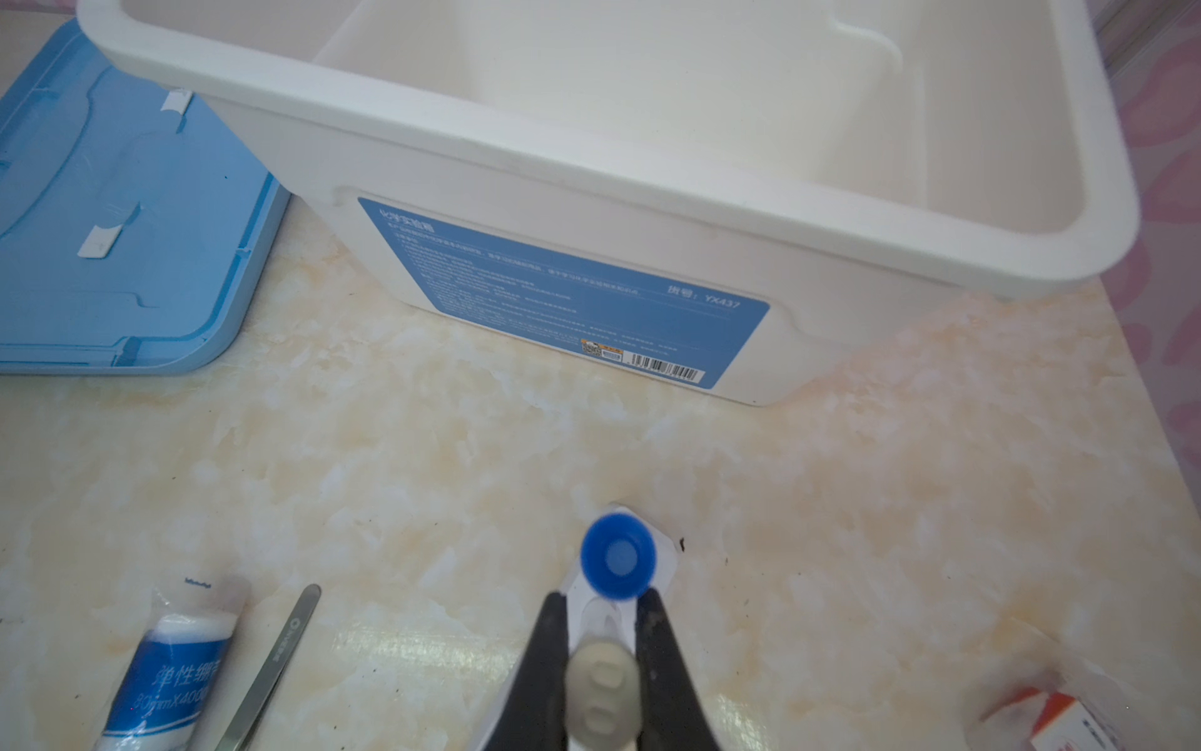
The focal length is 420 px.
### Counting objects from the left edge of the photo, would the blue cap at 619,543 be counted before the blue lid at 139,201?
no

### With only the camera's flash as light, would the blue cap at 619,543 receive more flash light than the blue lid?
yes

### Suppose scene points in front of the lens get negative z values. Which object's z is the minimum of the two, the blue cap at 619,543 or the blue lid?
the blue lid

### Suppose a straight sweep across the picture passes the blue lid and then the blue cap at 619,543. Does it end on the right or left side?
right

